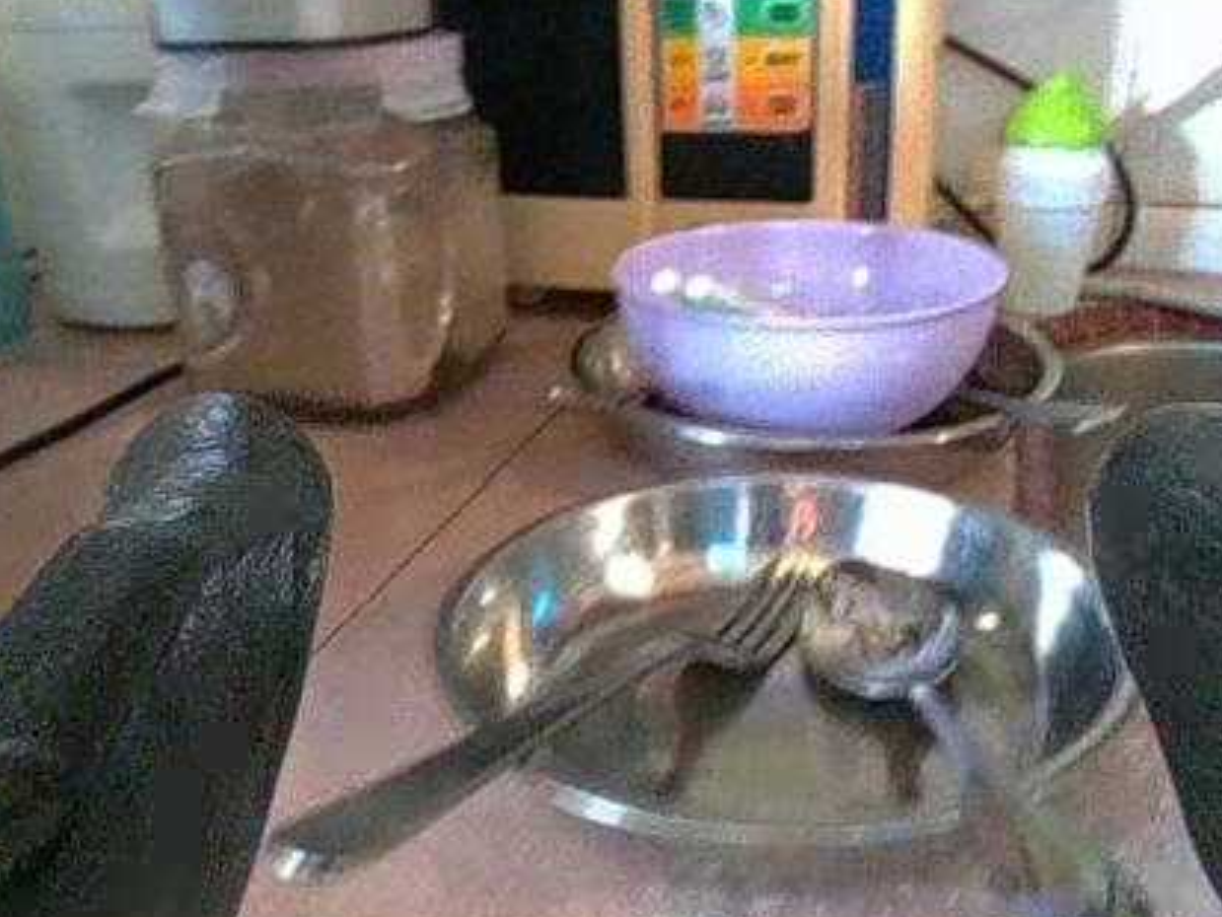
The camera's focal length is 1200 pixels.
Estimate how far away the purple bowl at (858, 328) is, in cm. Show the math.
Actual size ≈ 12.4 cm
Edges: (623, 315), (986, 336)
Size in the image = √((986 - 623)² + (336 - 315)²) = 364 px
Distance from the camera = focal length · actual size / size in the image = 1200 · 12.4 / 364 = 40.9 cm
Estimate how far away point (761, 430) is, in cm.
40.9
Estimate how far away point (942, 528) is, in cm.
33.4
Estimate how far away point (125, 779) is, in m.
0.065
